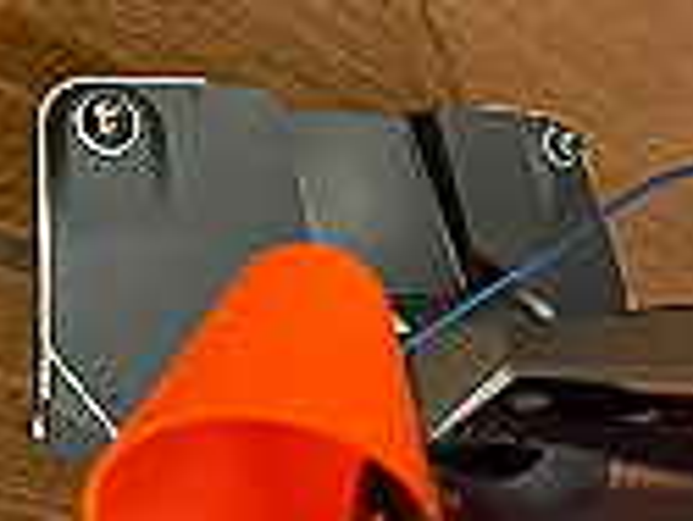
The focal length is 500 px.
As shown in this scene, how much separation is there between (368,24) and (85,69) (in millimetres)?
471

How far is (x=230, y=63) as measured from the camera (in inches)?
30.69

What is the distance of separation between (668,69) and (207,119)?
3.802 ft

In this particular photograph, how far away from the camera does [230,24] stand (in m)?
0.79

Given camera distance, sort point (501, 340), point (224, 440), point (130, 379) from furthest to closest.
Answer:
1. point (130, 379)
2. point (501, 340)
3. point (224, 440)

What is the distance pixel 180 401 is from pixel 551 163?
2.189 feet

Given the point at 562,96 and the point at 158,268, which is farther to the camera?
the point at 562,96

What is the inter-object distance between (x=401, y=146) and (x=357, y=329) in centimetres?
54.2

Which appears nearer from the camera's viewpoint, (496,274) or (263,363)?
(263,363)

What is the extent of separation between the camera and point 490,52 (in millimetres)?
985

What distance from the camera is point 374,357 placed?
0.10 meters

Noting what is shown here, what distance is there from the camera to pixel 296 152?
1.840ft

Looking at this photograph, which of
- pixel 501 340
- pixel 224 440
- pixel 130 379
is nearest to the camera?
pixel 224 440

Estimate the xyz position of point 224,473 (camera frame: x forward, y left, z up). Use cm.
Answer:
(11.3, 2.8, -4.9)

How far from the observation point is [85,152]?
1.376 feet

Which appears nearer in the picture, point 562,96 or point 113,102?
point 113,102

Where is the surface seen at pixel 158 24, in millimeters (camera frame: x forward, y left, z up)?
(736, 282, 353)

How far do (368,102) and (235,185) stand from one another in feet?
1.57

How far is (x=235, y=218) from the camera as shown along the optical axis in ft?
1.50

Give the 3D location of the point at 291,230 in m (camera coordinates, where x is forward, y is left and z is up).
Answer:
(0.476, 0.053, 0.029)

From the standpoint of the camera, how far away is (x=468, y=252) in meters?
0.58

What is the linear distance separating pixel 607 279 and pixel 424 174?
0.27 m

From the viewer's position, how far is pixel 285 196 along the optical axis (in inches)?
19.10
